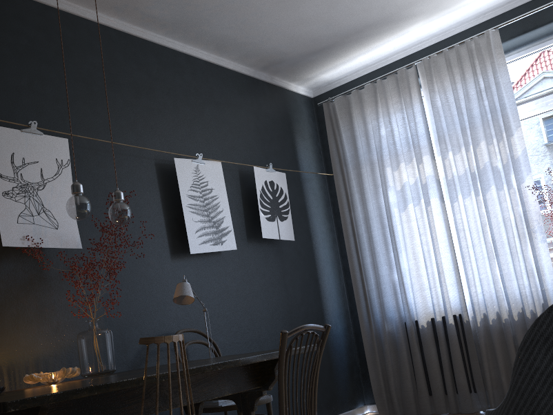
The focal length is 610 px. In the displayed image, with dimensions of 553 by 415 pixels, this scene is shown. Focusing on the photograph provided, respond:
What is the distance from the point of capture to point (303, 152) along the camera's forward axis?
554 centimetres

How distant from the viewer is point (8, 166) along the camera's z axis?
3142mm

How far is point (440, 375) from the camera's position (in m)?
4.75

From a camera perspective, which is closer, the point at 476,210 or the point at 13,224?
the point at 13,224

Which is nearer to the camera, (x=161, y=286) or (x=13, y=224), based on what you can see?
(x=13, y=224)

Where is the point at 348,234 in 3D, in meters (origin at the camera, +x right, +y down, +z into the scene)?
(0.63, 0.24, 5.35)

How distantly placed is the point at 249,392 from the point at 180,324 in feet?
3.61

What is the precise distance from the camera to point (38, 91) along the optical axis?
3.52 m

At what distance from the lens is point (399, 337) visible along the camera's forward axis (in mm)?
4959

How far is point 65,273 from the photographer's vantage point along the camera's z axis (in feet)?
10.6

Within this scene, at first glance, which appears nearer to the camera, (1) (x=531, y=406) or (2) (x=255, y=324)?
(1) (x=531, y=406)

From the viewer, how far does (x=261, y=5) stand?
13.9 ft

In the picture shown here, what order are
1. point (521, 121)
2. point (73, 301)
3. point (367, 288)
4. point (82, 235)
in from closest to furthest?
1. point (73, 301)
2. point (82, 235)
3. point (521, 121)
4. point (367, 288)

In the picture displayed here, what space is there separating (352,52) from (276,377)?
10.5ft

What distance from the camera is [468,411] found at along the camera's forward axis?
4.57m

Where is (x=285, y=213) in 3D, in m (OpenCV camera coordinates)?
(0.07, 0.05, 4.91)

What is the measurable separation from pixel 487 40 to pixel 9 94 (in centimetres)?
335

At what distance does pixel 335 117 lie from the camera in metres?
5.55

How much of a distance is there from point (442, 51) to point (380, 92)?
0.59 m

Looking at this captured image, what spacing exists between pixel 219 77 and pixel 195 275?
1.66m

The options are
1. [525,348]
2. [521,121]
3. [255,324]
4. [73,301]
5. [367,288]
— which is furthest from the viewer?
[367,288]

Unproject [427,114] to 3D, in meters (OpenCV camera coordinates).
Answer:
(1.21, -0.74, 4.97)

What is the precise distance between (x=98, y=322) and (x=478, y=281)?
9.16ft
